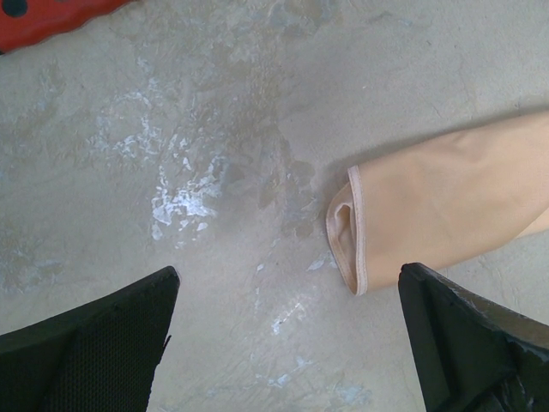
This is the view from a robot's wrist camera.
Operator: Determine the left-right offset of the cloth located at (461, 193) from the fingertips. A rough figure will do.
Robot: Right by 4 in.
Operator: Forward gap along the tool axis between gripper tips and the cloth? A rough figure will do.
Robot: 4 in.
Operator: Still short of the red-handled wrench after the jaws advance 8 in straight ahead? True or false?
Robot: False.
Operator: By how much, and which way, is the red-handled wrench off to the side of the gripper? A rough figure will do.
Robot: Left by 7 in.
